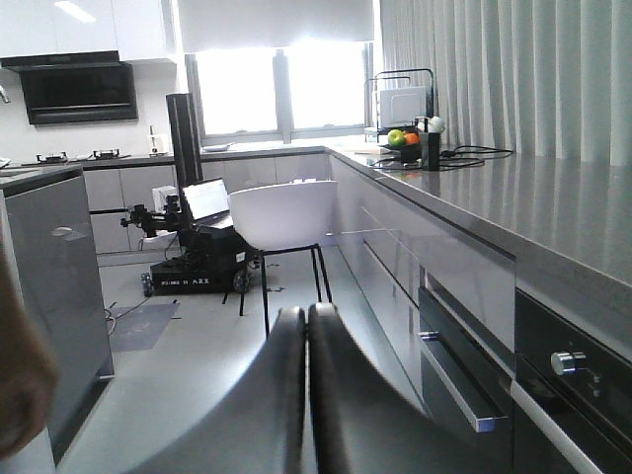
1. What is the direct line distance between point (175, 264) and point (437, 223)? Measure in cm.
About 236.3 centimeters, straight-line.
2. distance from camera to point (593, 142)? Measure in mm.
1608 millimeters or so.
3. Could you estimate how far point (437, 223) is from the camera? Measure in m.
Somewhere near 1.274 meters.
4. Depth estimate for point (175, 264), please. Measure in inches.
128.9 inches, roughly.
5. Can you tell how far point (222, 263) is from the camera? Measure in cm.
It's 314.0 centimeters away.
